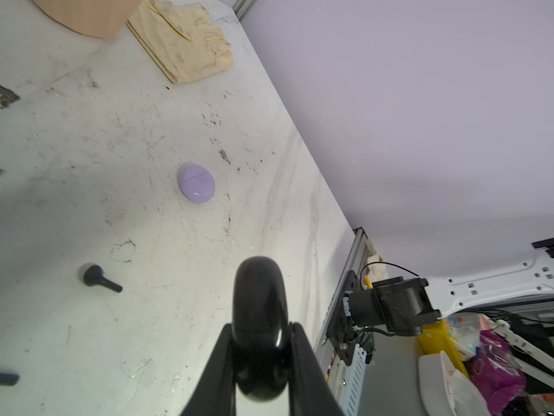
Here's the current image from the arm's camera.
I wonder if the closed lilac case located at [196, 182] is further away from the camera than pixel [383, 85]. No
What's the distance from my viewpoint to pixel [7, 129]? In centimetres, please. 18.6 centimetres
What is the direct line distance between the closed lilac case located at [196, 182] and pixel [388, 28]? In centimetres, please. 58.7 centimetres
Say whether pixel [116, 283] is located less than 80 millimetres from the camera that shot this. No
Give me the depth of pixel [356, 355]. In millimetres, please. 466 millimetres
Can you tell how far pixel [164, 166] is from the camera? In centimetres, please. 29.2 centimetres
